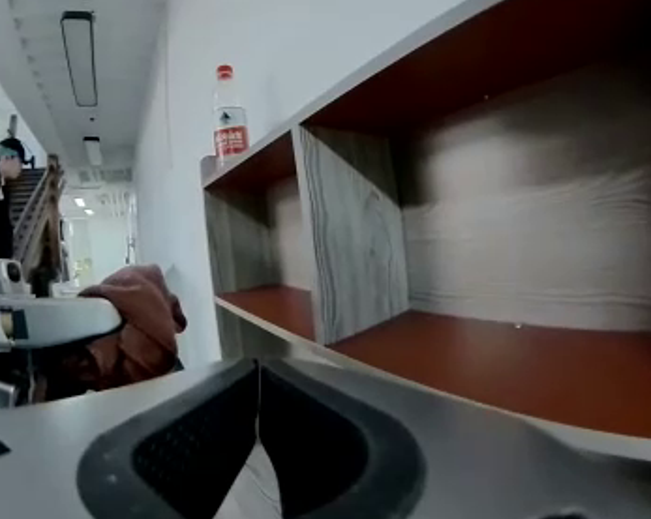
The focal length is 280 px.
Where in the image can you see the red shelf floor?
(550, 379)

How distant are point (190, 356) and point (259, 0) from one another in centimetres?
155.3

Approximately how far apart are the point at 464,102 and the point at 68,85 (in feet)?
9.749

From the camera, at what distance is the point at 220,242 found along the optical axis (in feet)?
1.653

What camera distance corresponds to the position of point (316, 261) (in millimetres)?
253

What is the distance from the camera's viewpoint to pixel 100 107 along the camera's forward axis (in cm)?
204.8

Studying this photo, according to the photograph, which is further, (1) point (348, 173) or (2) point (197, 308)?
(2) point (197, 308)

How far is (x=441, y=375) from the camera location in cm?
19.1

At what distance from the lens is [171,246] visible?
140.2 centimetres

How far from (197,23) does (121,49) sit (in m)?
1.454

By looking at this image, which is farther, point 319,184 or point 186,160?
point 186,160

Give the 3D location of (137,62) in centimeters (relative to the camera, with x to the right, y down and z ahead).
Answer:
(-145.1, -159.4, 161.9)

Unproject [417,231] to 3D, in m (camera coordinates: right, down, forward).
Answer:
(0.103, -0.030, 0.321)

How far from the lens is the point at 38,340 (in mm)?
120

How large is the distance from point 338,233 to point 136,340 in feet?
0.629

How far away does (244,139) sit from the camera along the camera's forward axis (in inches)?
18.25

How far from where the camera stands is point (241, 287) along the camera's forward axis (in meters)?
0.534

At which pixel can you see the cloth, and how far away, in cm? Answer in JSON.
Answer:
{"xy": [141, 315], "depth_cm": 15.6}

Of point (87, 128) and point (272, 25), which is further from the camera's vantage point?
point (87, 128)
